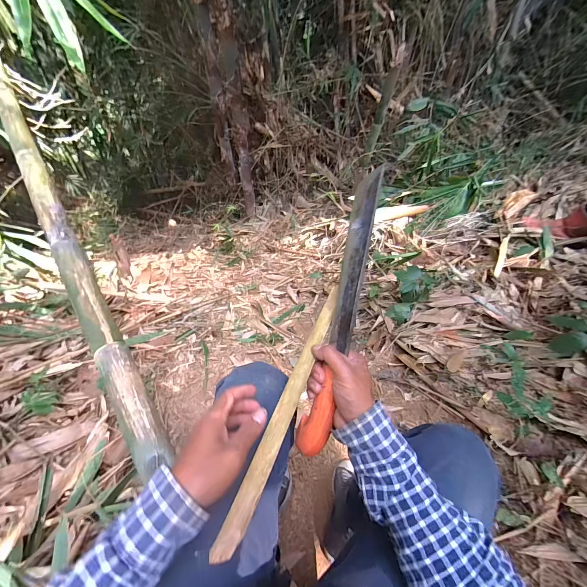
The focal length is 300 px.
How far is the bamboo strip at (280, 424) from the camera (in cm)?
37.0
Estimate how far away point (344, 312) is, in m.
0.381
